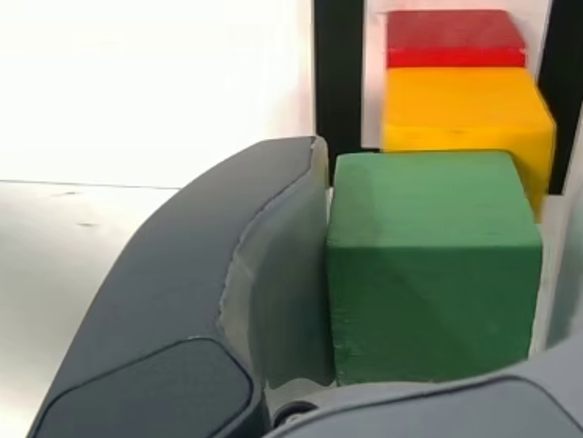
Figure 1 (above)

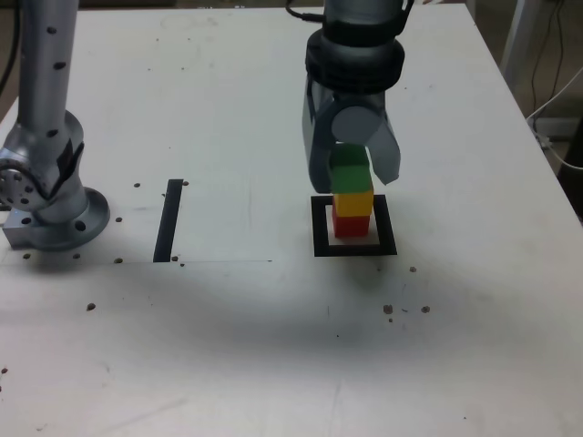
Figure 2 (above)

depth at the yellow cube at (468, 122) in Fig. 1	0.14 m.
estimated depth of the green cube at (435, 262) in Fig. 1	0.11 m.
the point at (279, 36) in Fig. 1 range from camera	0.21 m.
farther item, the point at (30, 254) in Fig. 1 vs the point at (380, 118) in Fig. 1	The point at (30, 254) in Fig. 1.
